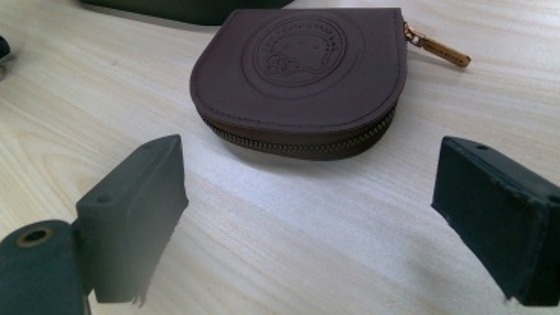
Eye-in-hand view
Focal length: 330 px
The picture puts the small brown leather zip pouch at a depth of 160 millimetres.
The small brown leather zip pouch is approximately 103 millimetres in width.
